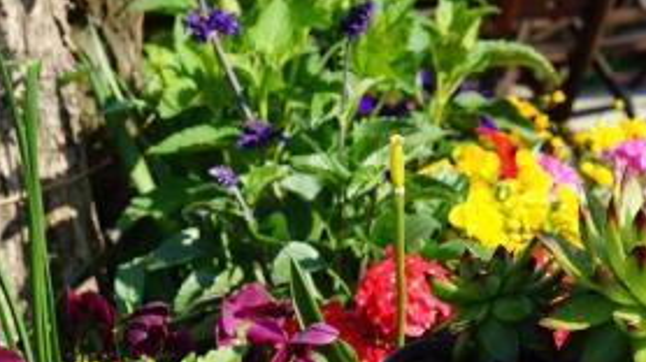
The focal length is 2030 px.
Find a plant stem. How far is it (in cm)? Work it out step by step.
Location: (400, 235)
Edge pixels: (398, 135), (400, 344)
Span in pixels = √((400 − 398)² + (344 − 135)²) = 209 px
Real span ≈ 11.0 cm
Depth = focal length × real span / span in pixels = 2030 × 11.0 / 209 = 106.8 cm
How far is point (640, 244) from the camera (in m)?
0.960
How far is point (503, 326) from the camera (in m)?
1.005
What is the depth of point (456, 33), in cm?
164.9
